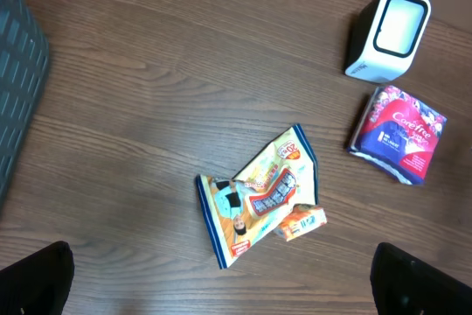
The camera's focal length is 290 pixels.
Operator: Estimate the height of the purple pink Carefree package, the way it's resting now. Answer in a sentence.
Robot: In this pose, the height of the purple pink Carefree package is 6.1 centimeters.
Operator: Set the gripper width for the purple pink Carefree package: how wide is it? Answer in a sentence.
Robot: The purple pink Carefree package is approximately 12.6 centimeters in width.
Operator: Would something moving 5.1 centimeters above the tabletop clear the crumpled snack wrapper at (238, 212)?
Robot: nope
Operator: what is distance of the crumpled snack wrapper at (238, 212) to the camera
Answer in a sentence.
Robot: The distance between the lens and the crumpled snack wrapper at (238, 212) is 40.2 centimeters.
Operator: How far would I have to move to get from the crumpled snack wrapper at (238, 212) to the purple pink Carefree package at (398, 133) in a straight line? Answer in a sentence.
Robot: Measured point to point, the crumpled snack wrapper at (238, 212) and the purple pink Carefree package at (398, 133) are 29.1 centimeters apart.
